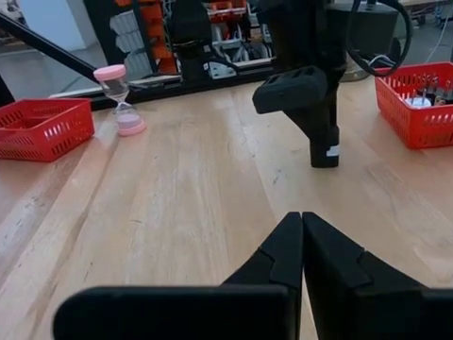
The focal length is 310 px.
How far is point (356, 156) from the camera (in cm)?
35.9
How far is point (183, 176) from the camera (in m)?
0.36
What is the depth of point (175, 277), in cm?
24.1
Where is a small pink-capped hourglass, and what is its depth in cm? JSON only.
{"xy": [110, 75], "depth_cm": 43.7}
